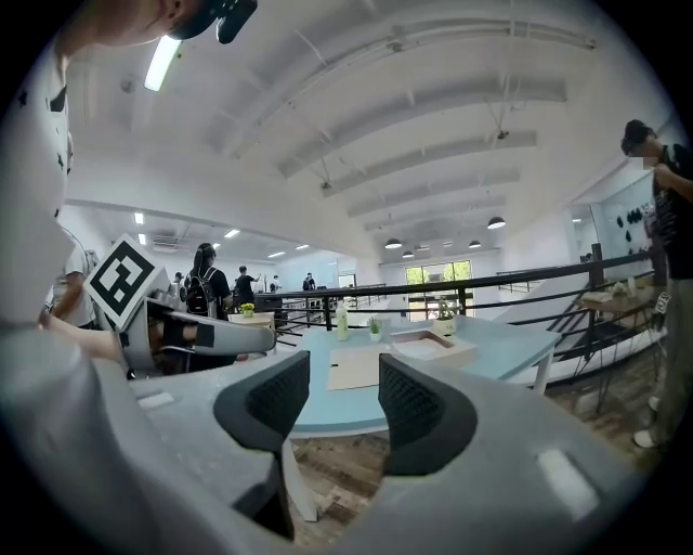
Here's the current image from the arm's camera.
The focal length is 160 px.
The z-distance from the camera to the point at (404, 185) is 426 cm.
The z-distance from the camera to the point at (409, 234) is 620 cm.
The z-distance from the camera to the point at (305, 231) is 382 cm.
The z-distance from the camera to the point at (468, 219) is 512 cm.
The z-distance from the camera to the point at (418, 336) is 75 cm.
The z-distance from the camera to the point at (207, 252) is 137 cm.
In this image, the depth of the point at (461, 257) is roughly 551 cm.
